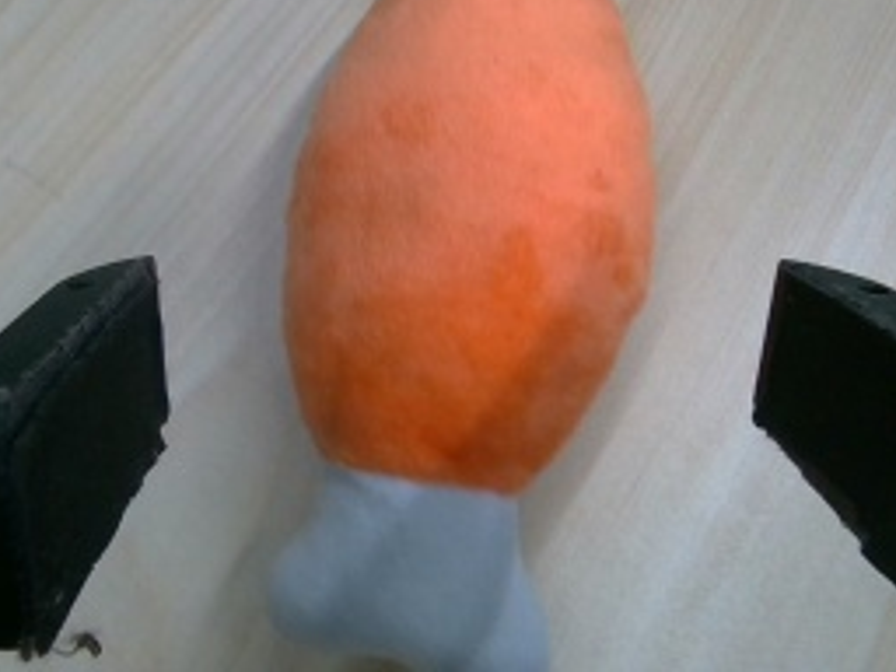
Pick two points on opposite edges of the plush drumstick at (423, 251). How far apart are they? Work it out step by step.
Real size ~ 7.2 cm
Edge pixels: (287, 245), (650, 263)
Apparent size = sqrt((650 - 287)**2 + (263 - 245)**2) = 363 px
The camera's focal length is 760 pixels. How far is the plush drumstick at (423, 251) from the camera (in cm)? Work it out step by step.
Depth = focal length * real size / apparent size = 760 * 7.2 / 363 = 15.1 cm
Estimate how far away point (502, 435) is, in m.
0.14
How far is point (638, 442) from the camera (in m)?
0.17
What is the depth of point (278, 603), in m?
0.14
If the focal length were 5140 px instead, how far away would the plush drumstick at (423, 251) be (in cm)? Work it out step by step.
Depth = focal length * real size / apparent size = 5140 * 7.2 / 363 = 102.0 cm
